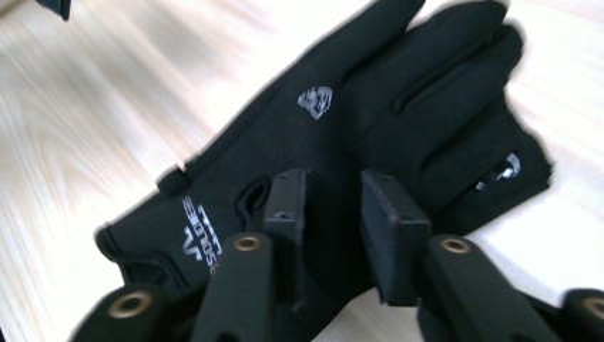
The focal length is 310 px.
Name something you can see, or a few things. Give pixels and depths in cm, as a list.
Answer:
- black glove (356, 121): 12.3 cm

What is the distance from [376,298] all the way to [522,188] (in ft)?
0.248

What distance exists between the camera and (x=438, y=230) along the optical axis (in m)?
0.108

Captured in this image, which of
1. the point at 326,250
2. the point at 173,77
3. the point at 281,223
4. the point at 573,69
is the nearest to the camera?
the point at 281,223

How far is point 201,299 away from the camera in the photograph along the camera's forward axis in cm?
6.3

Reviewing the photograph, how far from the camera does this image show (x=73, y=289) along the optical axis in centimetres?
16.2

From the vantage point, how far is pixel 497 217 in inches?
4.99

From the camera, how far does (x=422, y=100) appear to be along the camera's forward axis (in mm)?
121

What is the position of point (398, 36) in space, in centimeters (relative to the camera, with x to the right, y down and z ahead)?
(4.6, -6.3, 14.5)

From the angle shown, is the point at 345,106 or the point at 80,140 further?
the point at 80,140

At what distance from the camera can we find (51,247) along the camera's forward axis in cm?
17.5

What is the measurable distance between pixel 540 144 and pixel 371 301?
0.097 meters

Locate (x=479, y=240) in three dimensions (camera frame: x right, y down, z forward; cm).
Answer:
(6.8, 2.6, 11.7)

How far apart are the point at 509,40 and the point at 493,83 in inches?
1.43

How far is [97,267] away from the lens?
0.539 feet

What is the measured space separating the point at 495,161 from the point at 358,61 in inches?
2.72

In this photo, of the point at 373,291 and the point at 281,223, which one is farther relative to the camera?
the point at 373,291

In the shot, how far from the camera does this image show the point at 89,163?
19.4 cm
